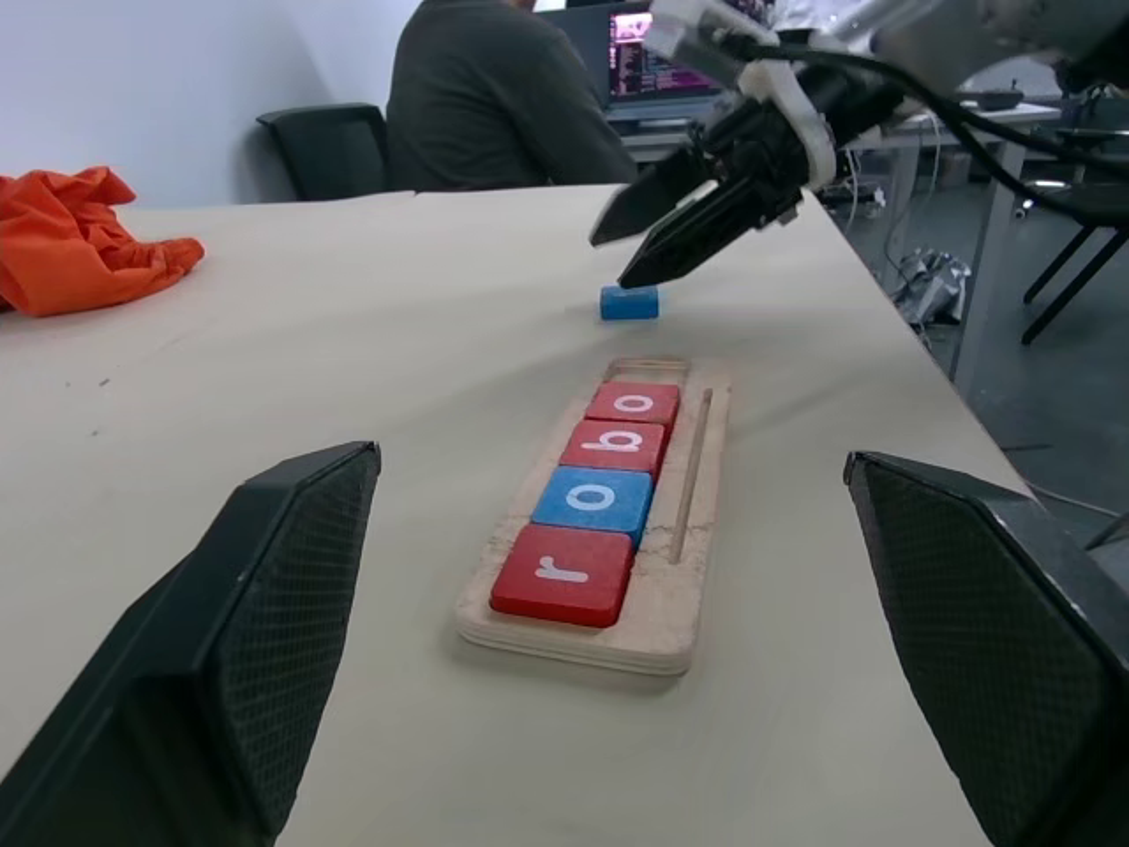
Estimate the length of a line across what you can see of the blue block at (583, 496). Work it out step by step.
True span ≈ 3.0 cm
Edge pixels: (547, 488), (647, 511)
Span in the image = √((647 − 547)² + (511 − 488)²) = 103 px
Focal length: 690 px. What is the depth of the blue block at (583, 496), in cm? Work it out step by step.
Depth = focal length × true span / span in the image = 690 × 3.0 / 103 = 20.1 cm
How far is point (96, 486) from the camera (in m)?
0.243
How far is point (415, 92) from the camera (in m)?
1.083
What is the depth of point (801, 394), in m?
0.266
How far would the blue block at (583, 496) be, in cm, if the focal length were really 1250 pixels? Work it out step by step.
Depth = focal length × true span / span in the image = 1250 × 3.0 / 103 = 36.4 cm
